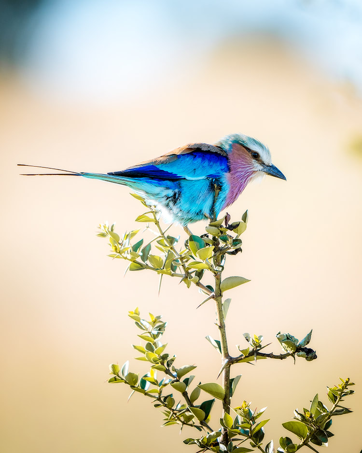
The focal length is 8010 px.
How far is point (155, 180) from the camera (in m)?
9.13
